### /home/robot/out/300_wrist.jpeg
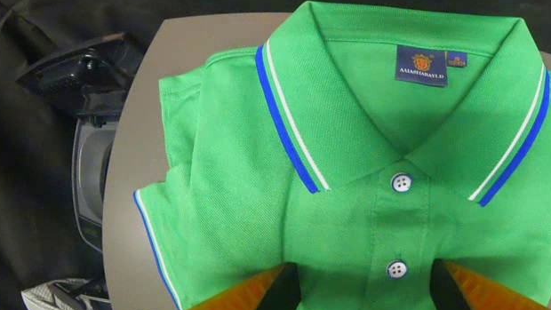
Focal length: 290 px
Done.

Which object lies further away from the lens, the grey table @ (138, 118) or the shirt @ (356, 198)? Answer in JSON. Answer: {"estimate": "grey table"}
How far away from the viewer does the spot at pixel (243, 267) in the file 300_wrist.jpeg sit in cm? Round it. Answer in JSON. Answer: {"estimate_cm": 16}
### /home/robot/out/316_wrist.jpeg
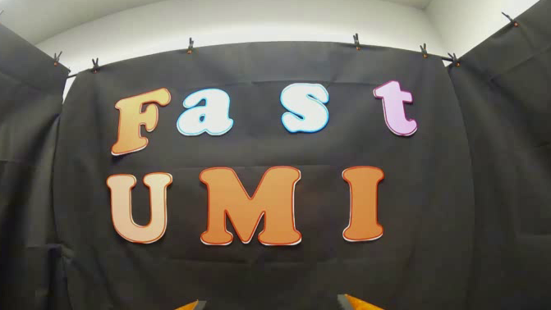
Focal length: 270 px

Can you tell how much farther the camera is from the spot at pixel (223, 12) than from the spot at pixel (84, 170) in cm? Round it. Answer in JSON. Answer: {"estimate_cm": 47}
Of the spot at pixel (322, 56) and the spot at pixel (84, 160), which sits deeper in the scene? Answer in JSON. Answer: {"estimate": "spot at pixel (322, 56)"}
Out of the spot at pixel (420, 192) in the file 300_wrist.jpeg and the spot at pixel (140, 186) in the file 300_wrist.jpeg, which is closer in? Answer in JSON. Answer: {"estimate": "spot at pixel (420, 192) in the file 300_wrist.jpeg"}
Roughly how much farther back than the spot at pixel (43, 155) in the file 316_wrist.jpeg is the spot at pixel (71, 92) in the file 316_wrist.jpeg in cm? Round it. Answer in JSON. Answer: {"estimate_cm": 27}
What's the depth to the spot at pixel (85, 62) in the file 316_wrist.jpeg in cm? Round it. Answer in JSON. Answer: {"estimate_cm": 141}
